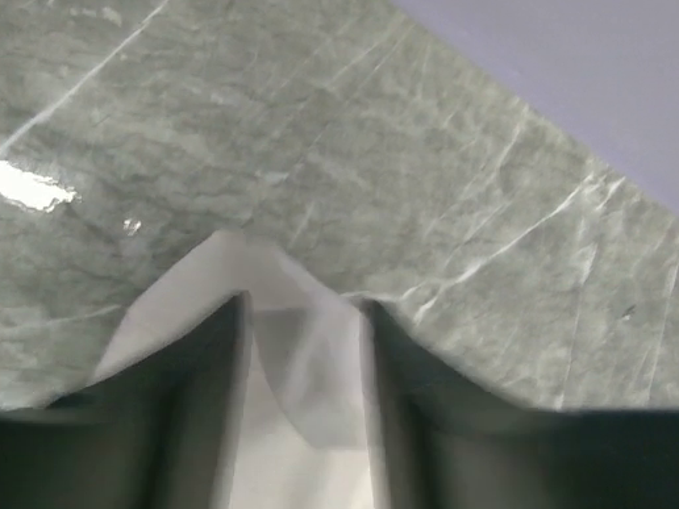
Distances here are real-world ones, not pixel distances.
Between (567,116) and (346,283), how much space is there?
0.634ft

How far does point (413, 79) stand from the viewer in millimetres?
302

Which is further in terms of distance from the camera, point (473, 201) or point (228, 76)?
point (473, 201)

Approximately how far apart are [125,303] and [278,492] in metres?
0.134

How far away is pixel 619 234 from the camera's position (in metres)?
0.389

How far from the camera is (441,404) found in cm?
7.6

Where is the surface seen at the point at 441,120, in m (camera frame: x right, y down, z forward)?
(0.062, -0.081, 0.312)

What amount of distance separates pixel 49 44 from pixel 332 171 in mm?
147

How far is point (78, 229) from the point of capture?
23.1cm

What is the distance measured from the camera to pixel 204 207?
255 millimetres

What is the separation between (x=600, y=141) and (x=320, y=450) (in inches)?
11.00

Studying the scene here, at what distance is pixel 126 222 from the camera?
24.0cm

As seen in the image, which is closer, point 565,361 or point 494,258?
point 494,258

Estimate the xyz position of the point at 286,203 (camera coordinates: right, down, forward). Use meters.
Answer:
(-0.028, -0.027, 0.274)

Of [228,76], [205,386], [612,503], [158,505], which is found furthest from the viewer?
[228,76]

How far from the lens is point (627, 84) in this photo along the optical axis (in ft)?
0.965

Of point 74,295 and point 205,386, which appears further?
point 74,295

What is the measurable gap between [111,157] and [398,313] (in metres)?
0.178

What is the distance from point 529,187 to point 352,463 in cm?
21.1

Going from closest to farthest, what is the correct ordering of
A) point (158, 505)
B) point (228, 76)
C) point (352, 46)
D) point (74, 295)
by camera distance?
1. point (158, 505)
2. point (74, 295)
3. point (228, 76)
4. point (352, 46)

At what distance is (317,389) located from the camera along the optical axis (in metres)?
0.289

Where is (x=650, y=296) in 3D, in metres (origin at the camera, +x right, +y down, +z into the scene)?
(0.245, 0.033, 0.410)

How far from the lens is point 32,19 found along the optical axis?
0.217 metres
